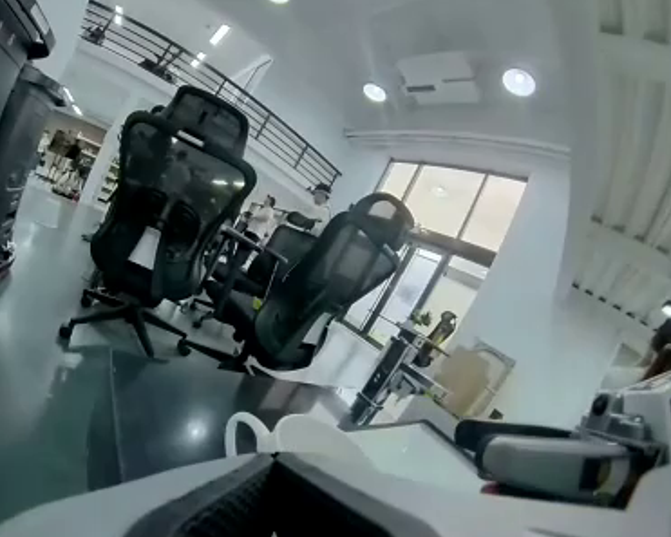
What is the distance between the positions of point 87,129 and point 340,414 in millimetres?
7194

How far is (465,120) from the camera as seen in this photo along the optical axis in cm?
538.4

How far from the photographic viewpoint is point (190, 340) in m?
1.448

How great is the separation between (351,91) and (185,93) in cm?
654.9

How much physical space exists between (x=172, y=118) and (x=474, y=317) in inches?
188.46

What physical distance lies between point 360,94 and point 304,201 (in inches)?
113.36

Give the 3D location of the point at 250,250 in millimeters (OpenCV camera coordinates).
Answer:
(-355, -84, 1128)

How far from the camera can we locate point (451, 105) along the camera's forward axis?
569.3 centimetres

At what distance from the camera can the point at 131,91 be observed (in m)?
3.738

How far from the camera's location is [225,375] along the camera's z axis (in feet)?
1.003

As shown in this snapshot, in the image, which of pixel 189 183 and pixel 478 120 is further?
pixel 478 120

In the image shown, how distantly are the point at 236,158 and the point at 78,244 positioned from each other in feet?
6.980

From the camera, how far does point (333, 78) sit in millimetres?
6095

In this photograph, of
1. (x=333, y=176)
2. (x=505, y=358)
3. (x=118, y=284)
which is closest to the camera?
(x=118, y=284)

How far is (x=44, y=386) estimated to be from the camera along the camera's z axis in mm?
513

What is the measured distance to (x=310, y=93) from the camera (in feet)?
19.818

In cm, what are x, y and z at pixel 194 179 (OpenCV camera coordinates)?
(-48.0, -33.2, 88.3)

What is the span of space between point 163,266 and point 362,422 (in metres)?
0.921

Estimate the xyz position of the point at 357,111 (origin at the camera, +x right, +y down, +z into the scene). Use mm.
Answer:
(646, -3944, 6739)

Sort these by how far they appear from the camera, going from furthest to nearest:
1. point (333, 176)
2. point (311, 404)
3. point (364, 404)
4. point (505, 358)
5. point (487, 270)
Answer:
point (333, 176)
point (487, 270)
point (505, 358)
point (364, 404)
point (311, 404)

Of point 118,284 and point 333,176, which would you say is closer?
point 118,284

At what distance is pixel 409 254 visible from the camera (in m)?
5.910

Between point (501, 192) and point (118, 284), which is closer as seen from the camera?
point (118, 284)
